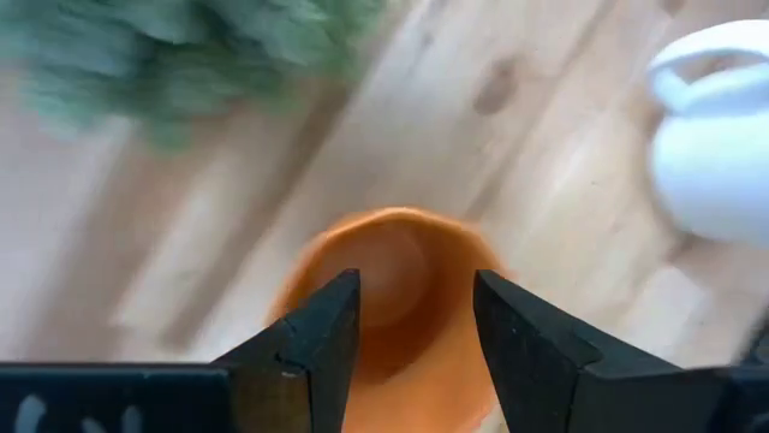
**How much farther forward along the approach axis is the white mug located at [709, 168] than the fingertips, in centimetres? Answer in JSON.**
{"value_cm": 10.2}

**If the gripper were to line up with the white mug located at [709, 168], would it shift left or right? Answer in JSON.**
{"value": "right"}

